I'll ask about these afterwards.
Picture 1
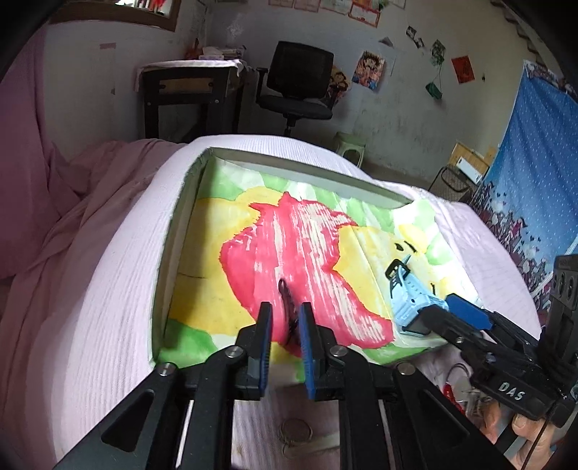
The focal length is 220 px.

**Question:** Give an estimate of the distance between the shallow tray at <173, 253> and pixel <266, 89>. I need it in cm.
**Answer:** 185.6 centimetres

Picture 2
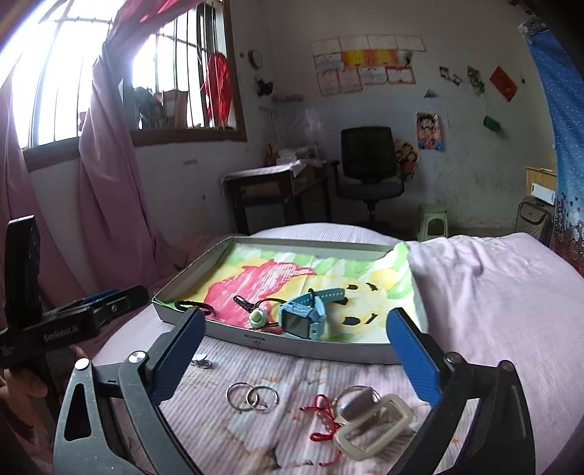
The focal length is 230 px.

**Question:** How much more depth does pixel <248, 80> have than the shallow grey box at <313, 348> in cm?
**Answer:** 116.4 centimetres

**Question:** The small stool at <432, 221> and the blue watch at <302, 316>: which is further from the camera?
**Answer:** the small stool

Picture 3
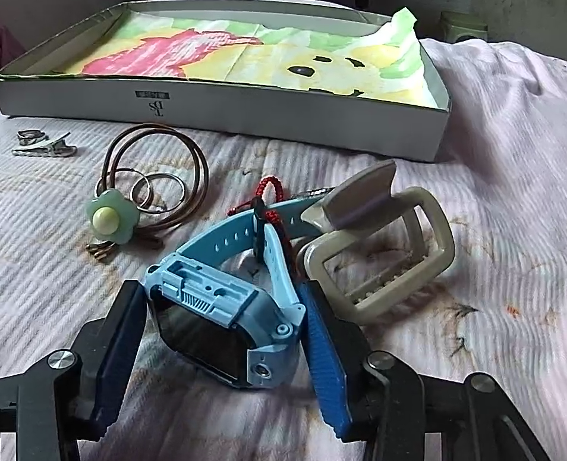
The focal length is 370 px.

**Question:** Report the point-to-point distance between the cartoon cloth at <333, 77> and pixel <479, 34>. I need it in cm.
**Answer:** 165.5 centimetres

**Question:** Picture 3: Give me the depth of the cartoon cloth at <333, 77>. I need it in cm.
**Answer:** 28.9 centimetres

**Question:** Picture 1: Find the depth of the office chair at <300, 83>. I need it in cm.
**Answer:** 133.2 centimetres

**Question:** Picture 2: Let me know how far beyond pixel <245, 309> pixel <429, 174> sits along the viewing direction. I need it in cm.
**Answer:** 147.4 centimetres

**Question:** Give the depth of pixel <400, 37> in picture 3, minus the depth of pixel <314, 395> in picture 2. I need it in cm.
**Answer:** 14.5 centimetres

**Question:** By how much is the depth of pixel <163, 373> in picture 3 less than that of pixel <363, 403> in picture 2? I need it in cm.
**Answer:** 3.0 centimetres

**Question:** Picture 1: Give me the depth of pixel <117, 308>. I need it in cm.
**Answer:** 13.2 centimetres

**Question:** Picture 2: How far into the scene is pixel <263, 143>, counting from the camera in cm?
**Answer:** 162.3 centimetres

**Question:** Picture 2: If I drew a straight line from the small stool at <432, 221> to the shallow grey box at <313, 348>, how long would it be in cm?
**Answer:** 177.5 centimetres

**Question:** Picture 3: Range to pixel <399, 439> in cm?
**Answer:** 5.7 centimetres

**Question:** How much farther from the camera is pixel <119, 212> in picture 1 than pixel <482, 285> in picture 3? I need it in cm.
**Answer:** 21.1 centimetres

